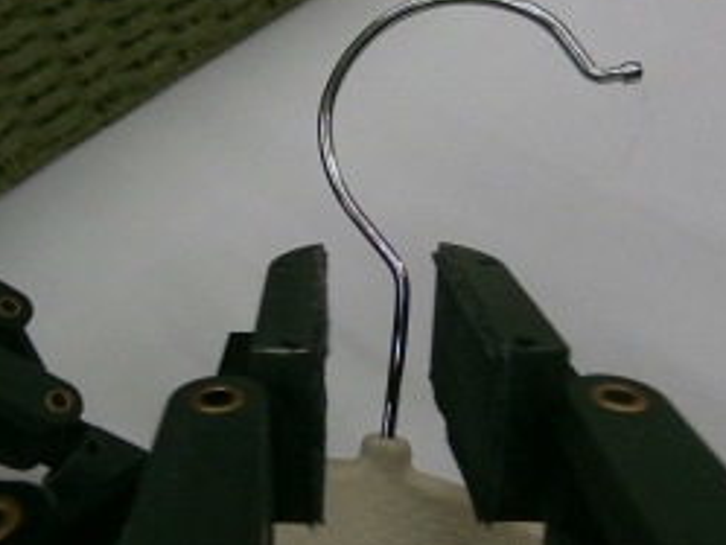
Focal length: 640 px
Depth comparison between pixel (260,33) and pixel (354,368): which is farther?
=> pixel (260,33)
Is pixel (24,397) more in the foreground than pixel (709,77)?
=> yes
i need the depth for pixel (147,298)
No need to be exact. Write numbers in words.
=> two hundred twenty-two millimetres
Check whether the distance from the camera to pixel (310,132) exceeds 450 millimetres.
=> no
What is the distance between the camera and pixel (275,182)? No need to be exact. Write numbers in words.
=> two hundred fifty-three millimetres
